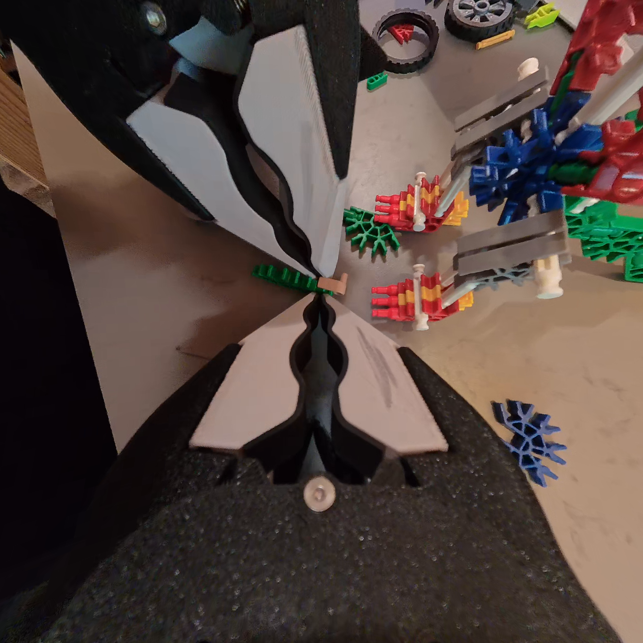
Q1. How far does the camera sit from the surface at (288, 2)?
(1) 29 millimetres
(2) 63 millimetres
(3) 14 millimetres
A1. 2

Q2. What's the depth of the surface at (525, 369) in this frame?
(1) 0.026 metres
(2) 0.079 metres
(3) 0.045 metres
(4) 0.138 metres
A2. 4

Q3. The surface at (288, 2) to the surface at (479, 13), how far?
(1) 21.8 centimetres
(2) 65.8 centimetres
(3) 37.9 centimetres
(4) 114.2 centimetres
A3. 1

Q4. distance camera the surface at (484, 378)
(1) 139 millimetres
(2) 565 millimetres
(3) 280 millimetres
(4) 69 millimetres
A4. 1

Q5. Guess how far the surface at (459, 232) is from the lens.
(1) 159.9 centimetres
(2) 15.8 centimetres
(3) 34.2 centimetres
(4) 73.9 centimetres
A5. 2

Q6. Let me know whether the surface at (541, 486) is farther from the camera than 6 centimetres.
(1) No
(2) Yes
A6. 2

